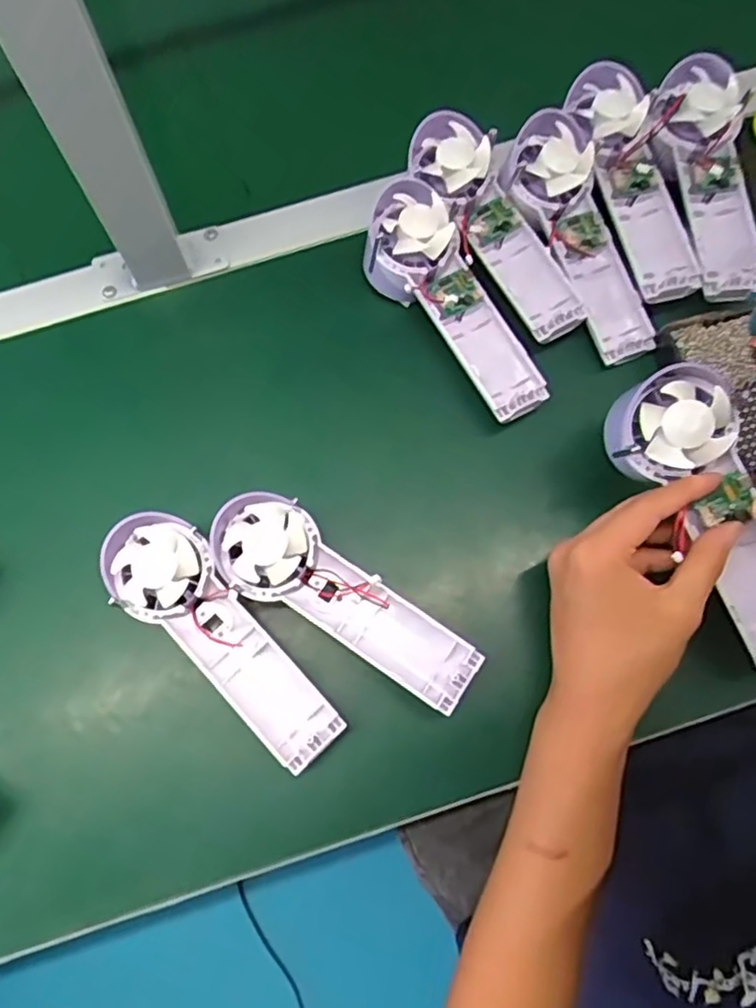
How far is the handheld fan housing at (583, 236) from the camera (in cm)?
46.1
